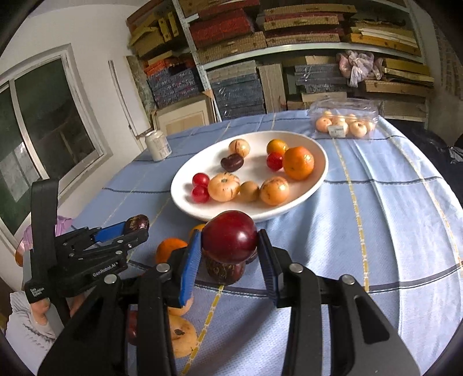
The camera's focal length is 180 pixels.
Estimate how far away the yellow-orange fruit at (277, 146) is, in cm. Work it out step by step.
Physical size ≈ 3.8 cm
Endpoints: (266, 146), (288, 147)
Size in the image = √((288 − 266)² + (147 − 146)²) = 22 px
Depth = focal length × physical size / size in the image = 180 × 3.8 / 22 = 31.1 cm
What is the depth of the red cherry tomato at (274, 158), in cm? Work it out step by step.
Physical size ≈ 3.0 cm
Endpoints: (274, 152), (274, 171)
Size in the image = 171 − 152 = 19 px
Depth = focal length × physical size / size in the image = 180 × 3.0 / 19 = 28.4 cm
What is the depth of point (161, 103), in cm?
153.1
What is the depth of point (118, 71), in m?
1.100
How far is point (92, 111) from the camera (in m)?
1.011
